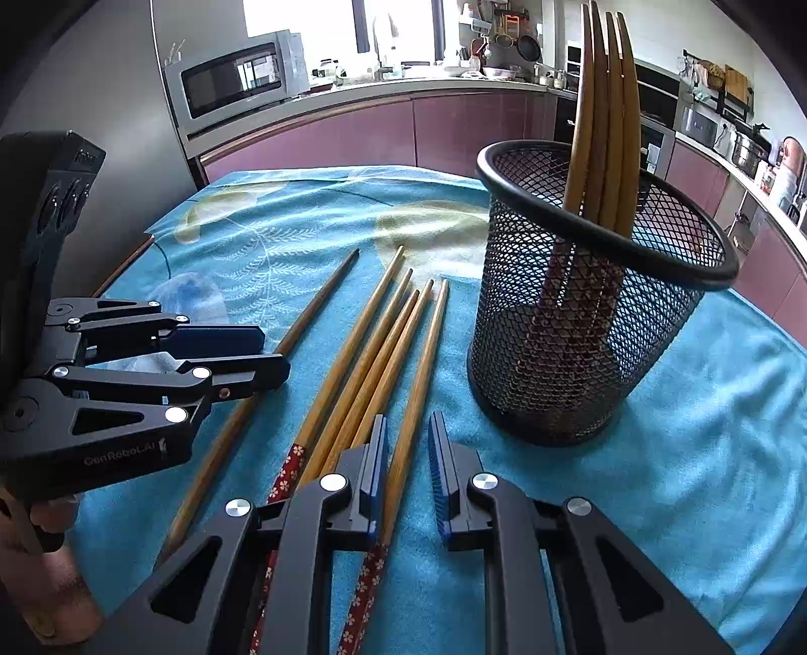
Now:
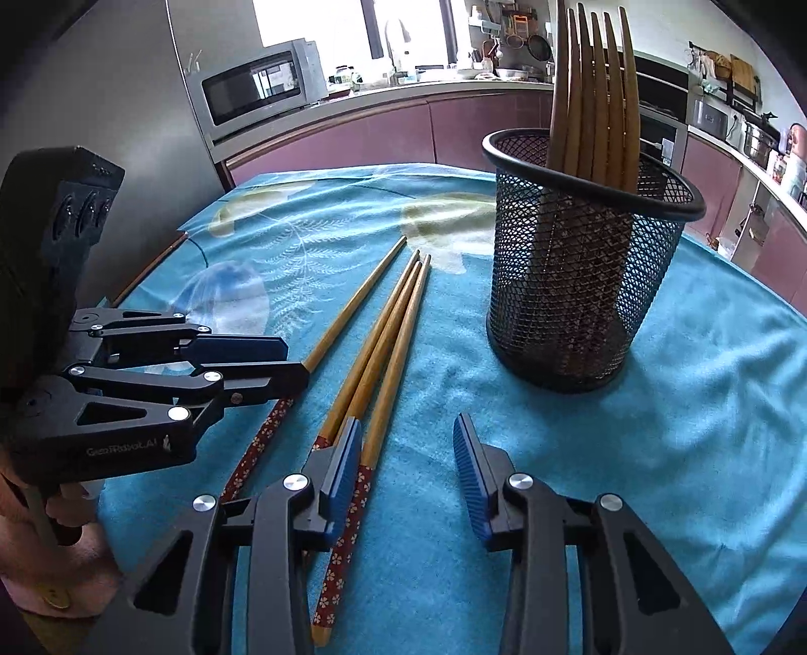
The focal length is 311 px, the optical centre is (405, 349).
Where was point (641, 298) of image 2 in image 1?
[652, 359]
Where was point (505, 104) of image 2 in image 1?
[491, 103]
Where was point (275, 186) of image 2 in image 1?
[246, 186]
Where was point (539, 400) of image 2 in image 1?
[524, 457]
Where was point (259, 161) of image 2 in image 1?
[235, 157]
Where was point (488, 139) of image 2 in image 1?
[483, 154]
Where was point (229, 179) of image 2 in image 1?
[202, 176]
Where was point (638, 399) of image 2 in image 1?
[630, 451]
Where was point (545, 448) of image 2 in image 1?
hidden
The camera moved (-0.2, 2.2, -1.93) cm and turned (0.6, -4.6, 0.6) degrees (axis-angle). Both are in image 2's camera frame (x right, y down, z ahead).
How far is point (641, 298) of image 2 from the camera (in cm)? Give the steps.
In image 1: (652, 359)
Lens distortion: too large to triangulate
Depth by eye: about 8.9 cm
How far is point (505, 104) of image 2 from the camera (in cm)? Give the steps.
In image 1: (491, 103)
Lens distortion: too large to triangulate
Depth by eye: about 109.9 cm
